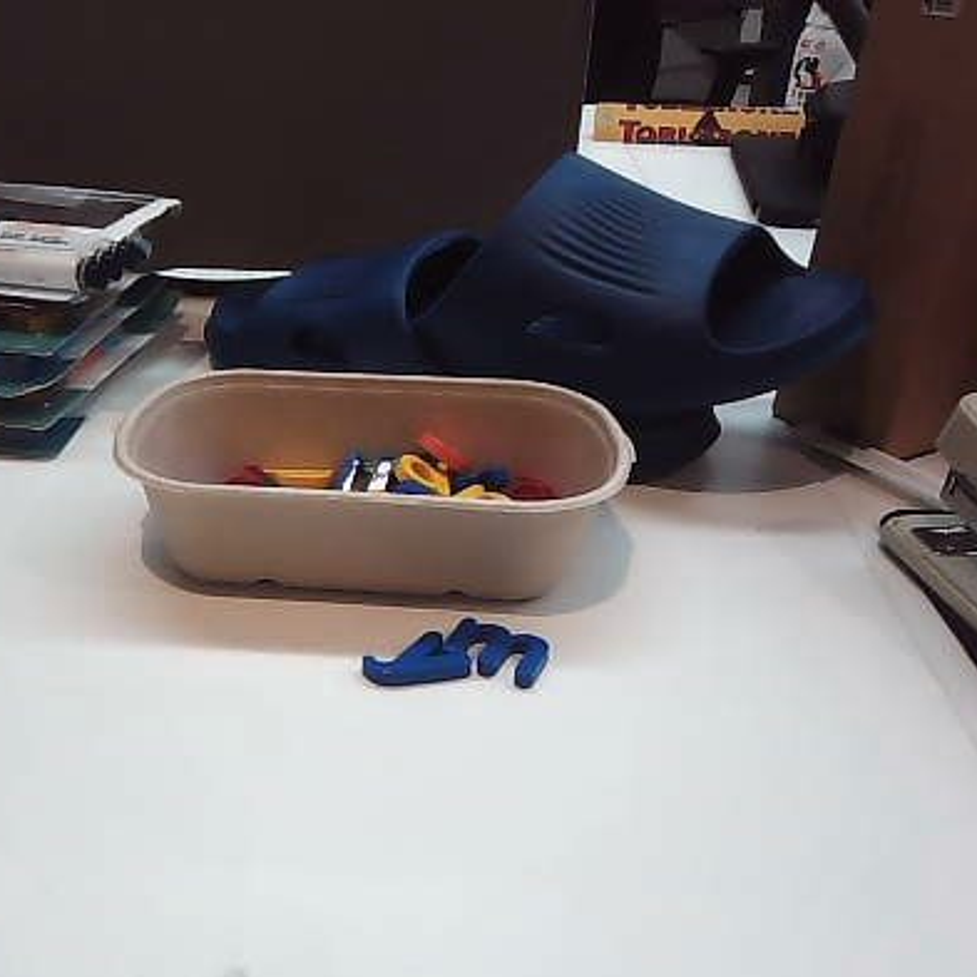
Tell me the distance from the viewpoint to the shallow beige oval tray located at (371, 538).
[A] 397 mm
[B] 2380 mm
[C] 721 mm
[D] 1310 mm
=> [A] 397 mm
